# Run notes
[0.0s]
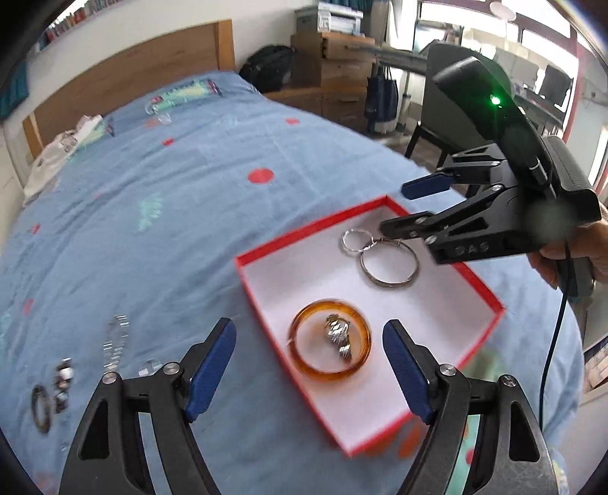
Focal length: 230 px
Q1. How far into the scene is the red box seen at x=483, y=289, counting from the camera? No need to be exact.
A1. about 0.19 m

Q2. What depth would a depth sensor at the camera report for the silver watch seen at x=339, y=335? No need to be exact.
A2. about 0.20 m

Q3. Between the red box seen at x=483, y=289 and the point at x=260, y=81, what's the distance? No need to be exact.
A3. about 1.49 m

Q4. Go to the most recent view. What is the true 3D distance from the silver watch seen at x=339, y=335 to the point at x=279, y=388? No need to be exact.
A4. about 0.07 m

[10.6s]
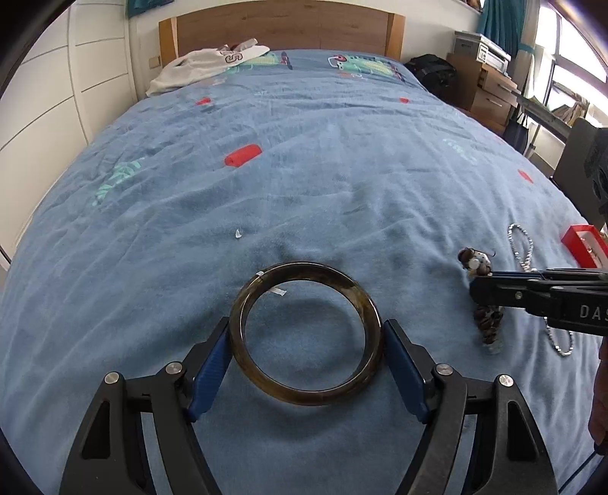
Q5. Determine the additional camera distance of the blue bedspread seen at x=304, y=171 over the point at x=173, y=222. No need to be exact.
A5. about 0.05 m

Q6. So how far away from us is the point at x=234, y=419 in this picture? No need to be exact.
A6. about 0.09 m

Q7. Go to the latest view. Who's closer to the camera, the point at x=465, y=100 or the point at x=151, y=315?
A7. the point at x=151, y=315

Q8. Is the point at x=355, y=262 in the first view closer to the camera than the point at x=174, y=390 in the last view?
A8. no

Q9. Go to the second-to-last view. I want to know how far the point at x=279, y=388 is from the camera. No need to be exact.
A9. about 0.17 m

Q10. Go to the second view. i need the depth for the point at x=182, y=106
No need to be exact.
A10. about 0.41 m

